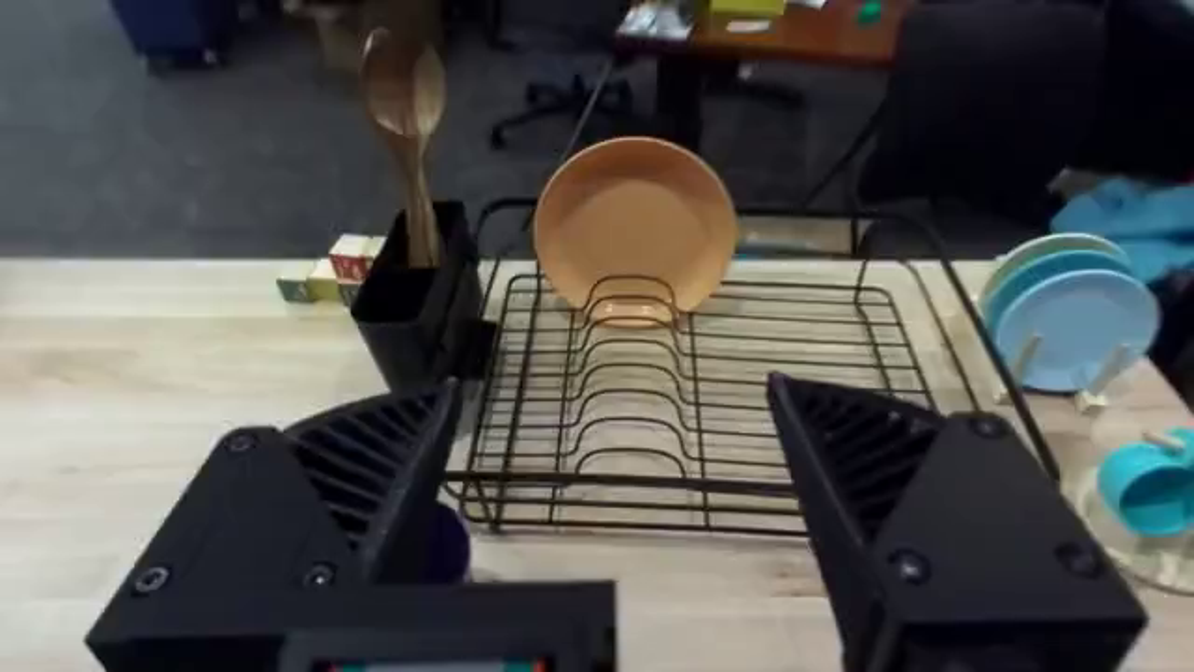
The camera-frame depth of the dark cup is 38.7 cm.
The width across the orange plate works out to 17.1 cm.
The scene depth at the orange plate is 60.3 cm.
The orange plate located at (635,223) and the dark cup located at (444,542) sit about 32.6 cm from each other.
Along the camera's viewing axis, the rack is 57.2 cm out.
